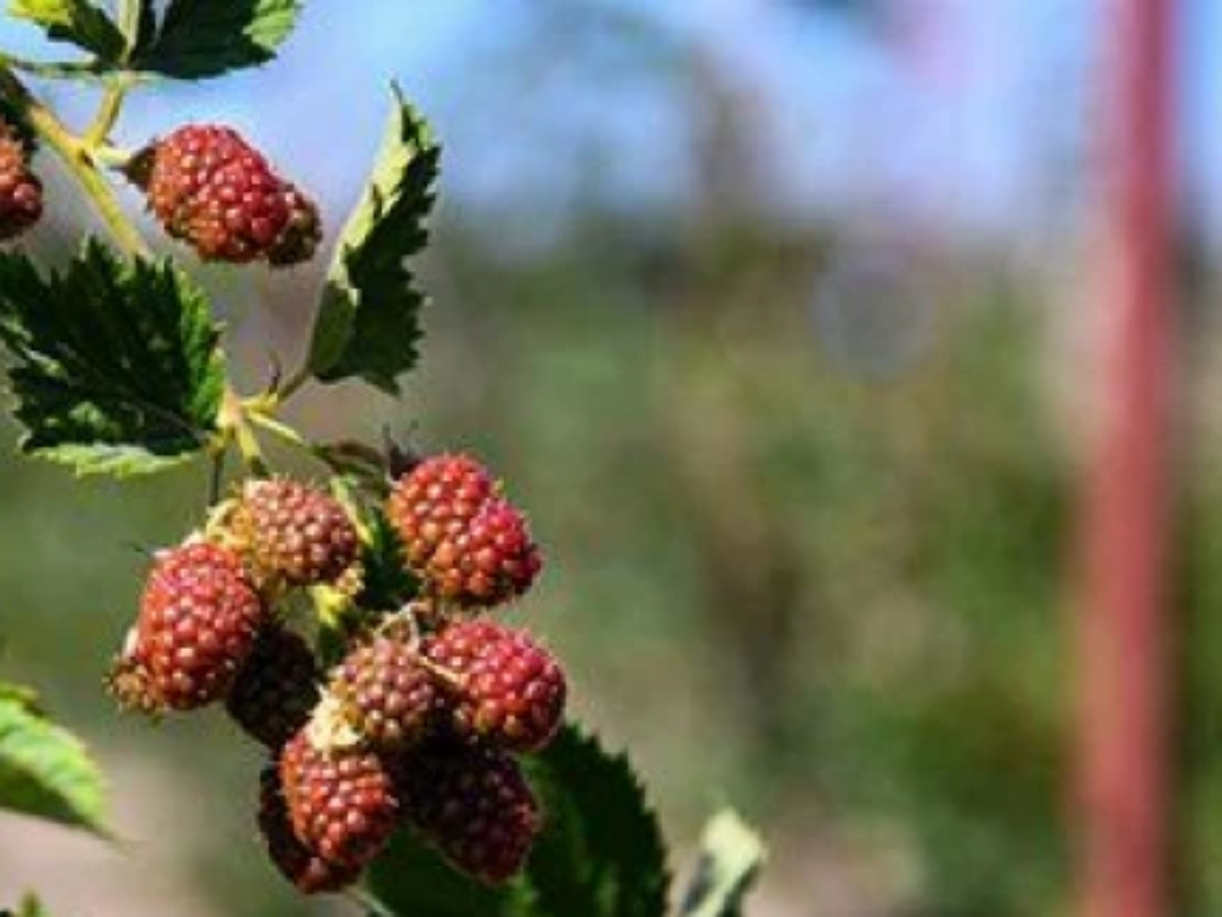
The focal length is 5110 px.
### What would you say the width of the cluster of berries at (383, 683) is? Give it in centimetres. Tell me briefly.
Looks like 5.4 centimetres.

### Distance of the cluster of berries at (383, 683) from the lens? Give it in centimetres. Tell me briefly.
Looks like 66.2 centimetres.

